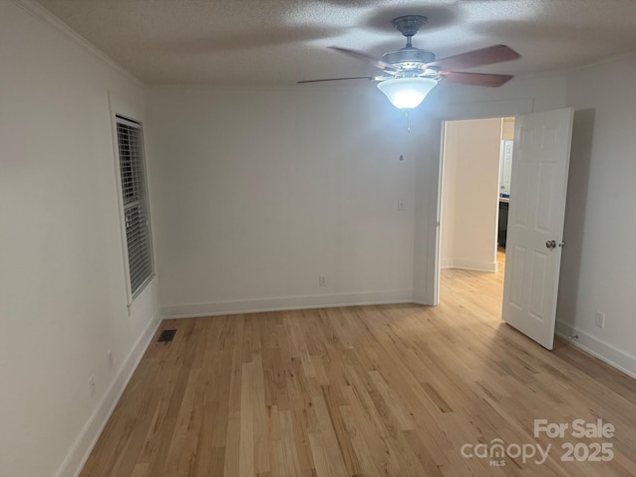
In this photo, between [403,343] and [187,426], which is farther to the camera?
[403,343]

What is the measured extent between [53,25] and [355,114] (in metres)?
2.79

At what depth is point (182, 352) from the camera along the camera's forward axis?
11.8 ft

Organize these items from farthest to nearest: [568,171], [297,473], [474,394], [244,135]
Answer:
[244,135] → [568,171] → [474,394] → [297,473]

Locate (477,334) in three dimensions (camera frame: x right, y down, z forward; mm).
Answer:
(1461, 878, 3861)

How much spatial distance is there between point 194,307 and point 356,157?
2296 millimetres

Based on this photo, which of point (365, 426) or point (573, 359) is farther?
point (573, 359)

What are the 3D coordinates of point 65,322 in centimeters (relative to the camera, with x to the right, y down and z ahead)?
(-130, 43, 218)

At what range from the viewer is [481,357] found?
3.42 metres

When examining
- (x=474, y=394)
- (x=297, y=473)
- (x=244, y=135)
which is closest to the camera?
(x=297, y=473)

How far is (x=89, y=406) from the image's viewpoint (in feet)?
8.01

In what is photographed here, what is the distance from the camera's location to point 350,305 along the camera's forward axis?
4656mm

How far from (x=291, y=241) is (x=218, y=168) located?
105 centimetres

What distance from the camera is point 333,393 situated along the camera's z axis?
2.94m

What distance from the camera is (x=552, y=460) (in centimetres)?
228

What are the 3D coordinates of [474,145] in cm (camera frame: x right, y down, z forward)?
(219, -131, 595)

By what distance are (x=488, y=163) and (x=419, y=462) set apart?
469 centimetres

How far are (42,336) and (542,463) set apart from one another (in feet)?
8.50

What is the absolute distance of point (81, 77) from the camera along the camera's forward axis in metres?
2.50

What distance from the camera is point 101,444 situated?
2440 millimetres

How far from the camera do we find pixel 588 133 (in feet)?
11.2

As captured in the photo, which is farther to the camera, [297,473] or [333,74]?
[333,74]

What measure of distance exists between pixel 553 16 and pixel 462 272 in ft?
13.9
